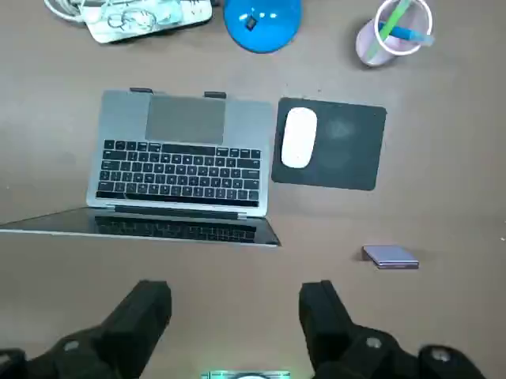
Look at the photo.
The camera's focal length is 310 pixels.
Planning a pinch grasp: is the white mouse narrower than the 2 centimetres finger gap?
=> No.
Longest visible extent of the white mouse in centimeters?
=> About 11 centimetres.
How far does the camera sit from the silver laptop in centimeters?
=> About 53 centimetres.
